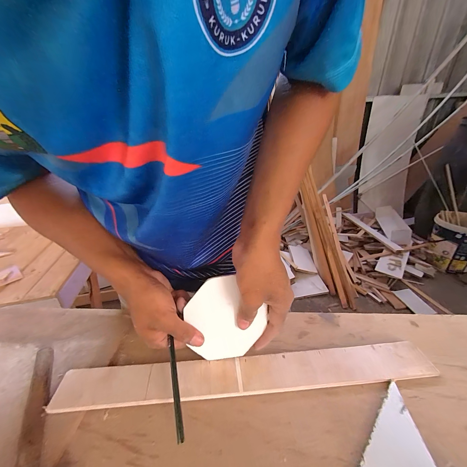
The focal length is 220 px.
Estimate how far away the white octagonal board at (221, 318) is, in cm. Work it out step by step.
Endpoints: (225, 275), (225, 359)
Physical size ≈ 11.4 cm
Apparent size = 359 - 275 = 84 px
Distance from the camera = focal length × physical size / apparent size = 220 × 11.4 / 84 = 29.9 cm
